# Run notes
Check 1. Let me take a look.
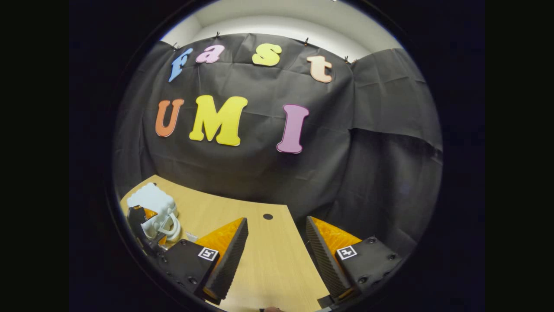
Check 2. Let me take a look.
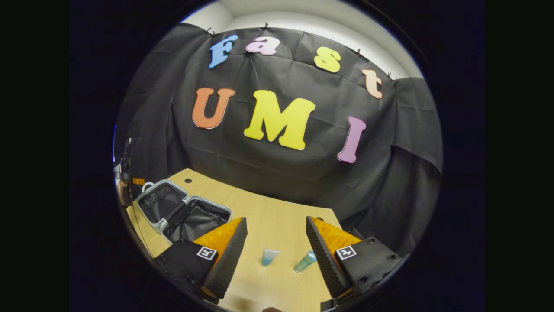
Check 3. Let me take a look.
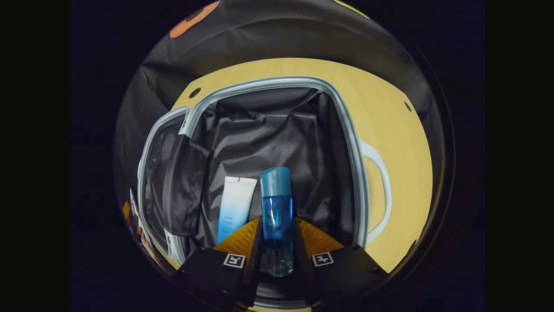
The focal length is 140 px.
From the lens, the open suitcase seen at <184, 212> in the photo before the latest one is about 44 centimetres away.
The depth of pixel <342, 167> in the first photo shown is 95 centimetres.
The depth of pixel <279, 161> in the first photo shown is 81 centimetres.
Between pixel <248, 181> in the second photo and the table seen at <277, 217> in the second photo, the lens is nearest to the table seen at <277, 217> in the second photo.
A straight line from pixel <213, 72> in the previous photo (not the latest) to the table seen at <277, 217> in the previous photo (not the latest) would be 118 centimetres long.
